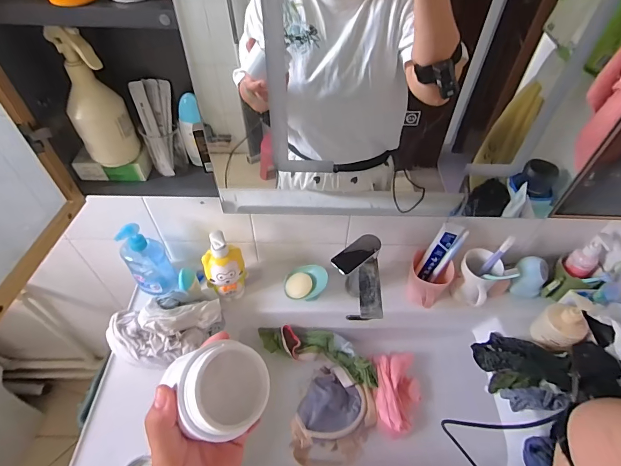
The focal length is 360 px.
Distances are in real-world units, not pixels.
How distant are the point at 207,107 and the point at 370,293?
1.76 metres

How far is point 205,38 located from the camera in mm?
1863

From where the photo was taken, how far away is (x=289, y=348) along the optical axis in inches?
31.14

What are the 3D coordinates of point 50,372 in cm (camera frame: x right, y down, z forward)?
(-96.0, 51.6, 135.2)

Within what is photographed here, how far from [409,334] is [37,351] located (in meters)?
1.30

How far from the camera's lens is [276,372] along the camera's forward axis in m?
0.77

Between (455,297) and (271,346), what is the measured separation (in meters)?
0.43

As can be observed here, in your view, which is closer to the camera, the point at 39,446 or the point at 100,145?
the point at 100,145

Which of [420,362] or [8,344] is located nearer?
[420,362]

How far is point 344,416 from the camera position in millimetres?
709

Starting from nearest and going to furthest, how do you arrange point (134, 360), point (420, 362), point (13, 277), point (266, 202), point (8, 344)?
point (13, 277), point (134, 360), point (420, 362), point (266, 202), point (8, 344)

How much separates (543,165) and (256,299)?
0.77 meters

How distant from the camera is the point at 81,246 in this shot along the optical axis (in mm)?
828

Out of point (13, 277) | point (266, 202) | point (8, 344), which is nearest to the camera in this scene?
point (13, 277)

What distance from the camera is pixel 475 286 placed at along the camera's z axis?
73.4 cm

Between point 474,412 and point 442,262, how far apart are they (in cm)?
31.2

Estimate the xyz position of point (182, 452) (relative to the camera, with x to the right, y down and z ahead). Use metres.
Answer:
(-0.093, 0.159, 0.264)

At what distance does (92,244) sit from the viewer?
2.766 ft

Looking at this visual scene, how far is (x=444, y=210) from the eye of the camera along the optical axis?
97.6cm

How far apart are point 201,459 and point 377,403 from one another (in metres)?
0.52

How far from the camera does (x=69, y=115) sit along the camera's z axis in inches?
18.51

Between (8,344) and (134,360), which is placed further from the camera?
(8,344)

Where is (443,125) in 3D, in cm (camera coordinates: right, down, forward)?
(77.3, -62.0, 208.5)
